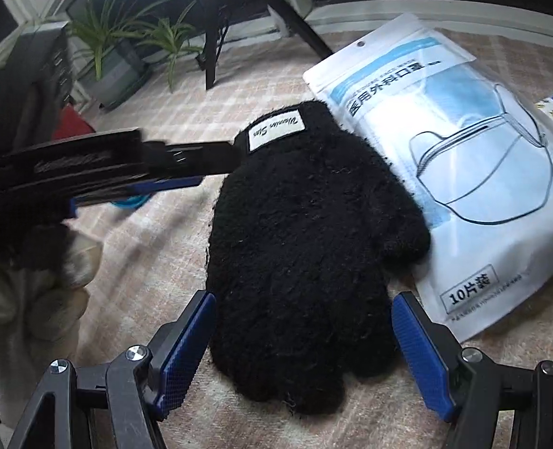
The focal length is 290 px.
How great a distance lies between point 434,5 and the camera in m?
0.256

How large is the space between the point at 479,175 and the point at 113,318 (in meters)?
0.264

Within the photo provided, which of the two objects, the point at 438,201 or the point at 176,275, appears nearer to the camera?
the point at 438,201

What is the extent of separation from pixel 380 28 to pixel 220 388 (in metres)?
0.313

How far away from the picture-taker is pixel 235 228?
171 millimetres

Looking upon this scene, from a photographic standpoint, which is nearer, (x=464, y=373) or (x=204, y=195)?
(x=464, y=373)

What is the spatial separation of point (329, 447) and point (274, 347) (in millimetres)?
56

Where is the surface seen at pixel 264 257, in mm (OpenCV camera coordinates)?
(-6, 16, 148)

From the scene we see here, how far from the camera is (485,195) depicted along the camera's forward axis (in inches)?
4.33

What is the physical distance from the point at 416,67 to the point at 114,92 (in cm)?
56.8

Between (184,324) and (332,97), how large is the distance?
0.206m

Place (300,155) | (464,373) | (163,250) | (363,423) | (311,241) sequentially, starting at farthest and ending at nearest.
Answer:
(163,250) → (300,155) → (311,241) → (363,423) → (464,373)

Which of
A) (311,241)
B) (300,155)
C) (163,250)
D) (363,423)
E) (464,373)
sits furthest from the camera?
(163,250)

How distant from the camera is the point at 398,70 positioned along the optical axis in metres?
0.179

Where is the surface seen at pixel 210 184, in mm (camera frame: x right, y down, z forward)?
(-54, -32, 235)

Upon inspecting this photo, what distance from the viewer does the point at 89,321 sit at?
0.695ft

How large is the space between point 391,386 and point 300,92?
0.251 metres

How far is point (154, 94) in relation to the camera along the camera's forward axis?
1.470 ft

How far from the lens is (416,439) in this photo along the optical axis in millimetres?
92

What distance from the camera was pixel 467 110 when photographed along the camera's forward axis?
0.432ft

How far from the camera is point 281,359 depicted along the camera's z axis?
11.8 centimetres

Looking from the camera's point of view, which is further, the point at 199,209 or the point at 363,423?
the point at 199,209

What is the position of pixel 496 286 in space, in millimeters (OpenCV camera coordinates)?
(94, 28, 98)
